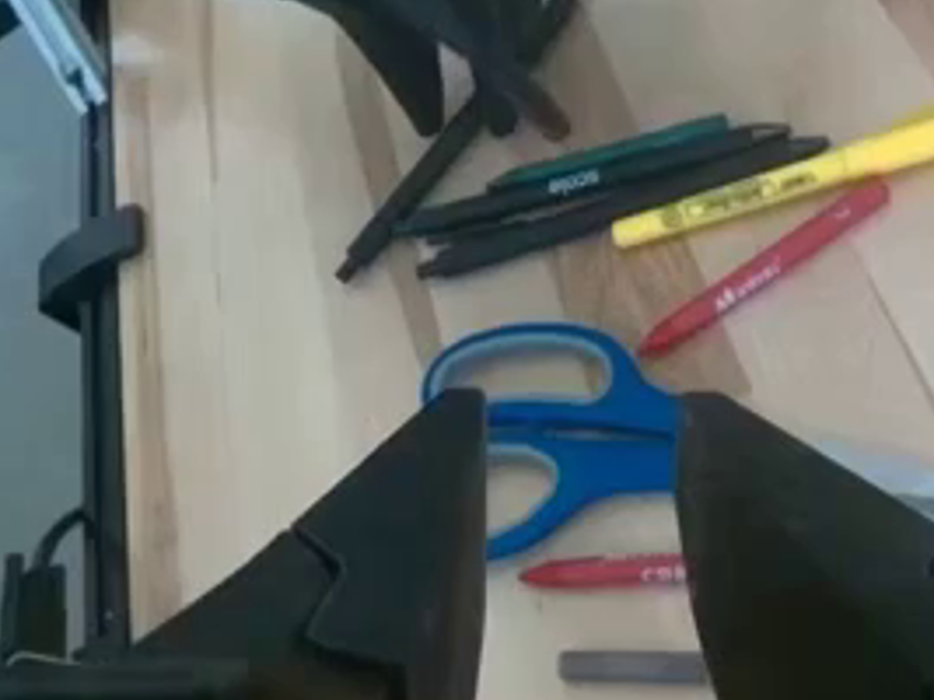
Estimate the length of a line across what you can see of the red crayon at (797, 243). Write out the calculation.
Real size ≈ 8.7 cm
Edge pixels: (641, 356), (883, 183)
Size in the image = √((883 - 641)² + (356 - 183)²) = 297 px
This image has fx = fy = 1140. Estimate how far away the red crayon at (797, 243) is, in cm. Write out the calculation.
Depth = focal length × real size / size in the image = 1140 × 8.7 / 297 = 33.4 cm
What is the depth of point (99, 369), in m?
0.475
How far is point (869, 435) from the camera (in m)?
0.304
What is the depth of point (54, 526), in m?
0.420
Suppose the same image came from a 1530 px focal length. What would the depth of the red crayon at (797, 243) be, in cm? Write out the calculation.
Depth = focal length × real size / size in the image = 1530 × 8.7 / 297 = 44.8 cm
